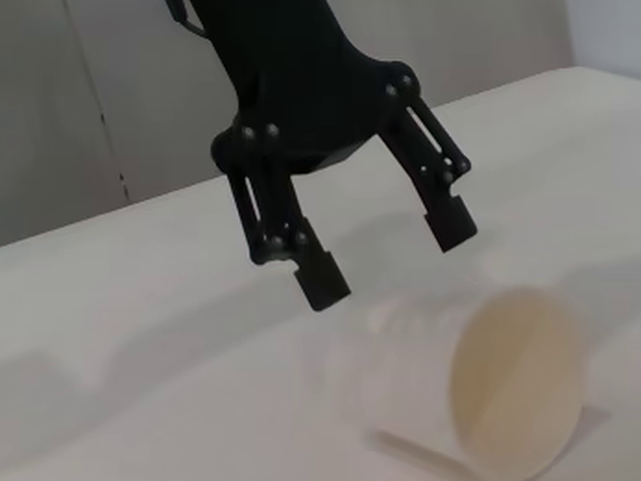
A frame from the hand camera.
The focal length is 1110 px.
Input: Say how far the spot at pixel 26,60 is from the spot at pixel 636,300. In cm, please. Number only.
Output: 135
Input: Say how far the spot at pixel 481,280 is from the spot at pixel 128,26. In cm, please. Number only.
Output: 125
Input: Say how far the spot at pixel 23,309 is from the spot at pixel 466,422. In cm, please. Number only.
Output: 32
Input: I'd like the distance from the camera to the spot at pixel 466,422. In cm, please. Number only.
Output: 44
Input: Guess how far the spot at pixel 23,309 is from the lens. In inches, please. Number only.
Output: 26
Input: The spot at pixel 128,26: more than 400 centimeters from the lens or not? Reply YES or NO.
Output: NO
